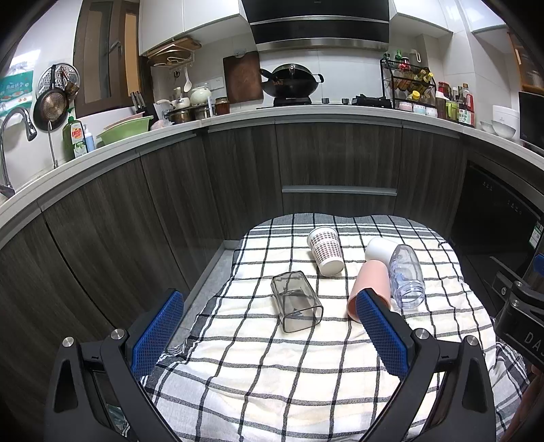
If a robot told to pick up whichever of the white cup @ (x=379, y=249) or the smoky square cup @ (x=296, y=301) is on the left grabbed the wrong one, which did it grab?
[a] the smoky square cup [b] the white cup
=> b
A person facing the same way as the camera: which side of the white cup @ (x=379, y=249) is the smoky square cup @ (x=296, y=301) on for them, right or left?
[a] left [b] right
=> a
